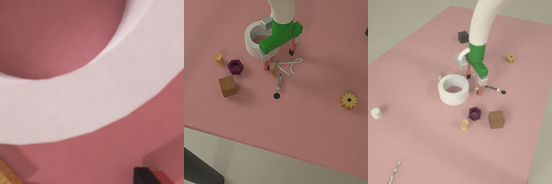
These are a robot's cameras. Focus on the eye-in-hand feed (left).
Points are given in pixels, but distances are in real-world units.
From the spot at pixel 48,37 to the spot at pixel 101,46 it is 2.2 cm.
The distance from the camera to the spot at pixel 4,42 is 11.0 cm.
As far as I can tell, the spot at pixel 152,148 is 11.9 cm from the camera.
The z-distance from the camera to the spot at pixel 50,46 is 11.2 cm.
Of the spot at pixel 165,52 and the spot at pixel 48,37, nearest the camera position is the spot at pixel 165,52.
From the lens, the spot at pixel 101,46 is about 11.5 cm away.
